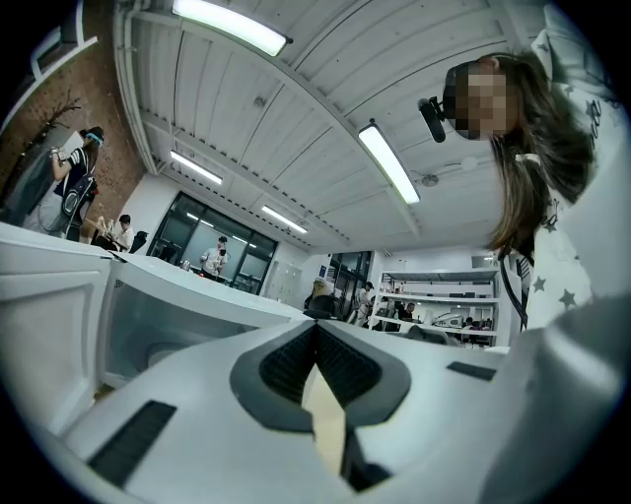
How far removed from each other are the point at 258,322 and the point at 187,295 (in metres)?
0.142

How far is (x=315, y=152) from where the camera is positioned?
191.1 cm

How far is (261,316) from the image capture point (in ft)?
0.910

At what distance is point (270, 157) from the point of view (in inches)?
85.04

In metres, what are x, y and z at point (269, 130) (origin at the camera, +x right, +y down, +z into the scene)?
(-0.627, -1.650, 1.685)

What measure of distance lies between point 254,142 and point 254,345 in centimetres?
267.3

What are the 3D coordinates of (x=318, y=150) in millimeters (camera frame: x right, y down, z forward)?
(54, -1403, 1867)

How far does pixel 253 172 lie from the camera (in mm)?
2596

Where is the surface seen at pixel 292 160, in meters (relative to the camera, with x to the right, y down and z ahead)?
(-0.363, -1.418, 2.157)

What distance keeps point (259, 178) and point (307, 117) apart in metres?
1.622

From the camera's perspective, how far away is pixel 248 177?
8.455ft

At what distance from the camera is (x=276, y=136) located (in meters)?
1.771

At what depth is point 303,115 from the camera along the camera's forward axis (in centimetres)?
142.4

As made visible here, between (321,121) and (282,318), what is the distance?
6.726 feet

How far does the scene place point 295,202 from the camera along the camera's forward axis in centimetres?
319.7

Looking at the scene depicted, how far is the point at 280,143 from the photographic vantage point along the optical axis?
6.139 ft
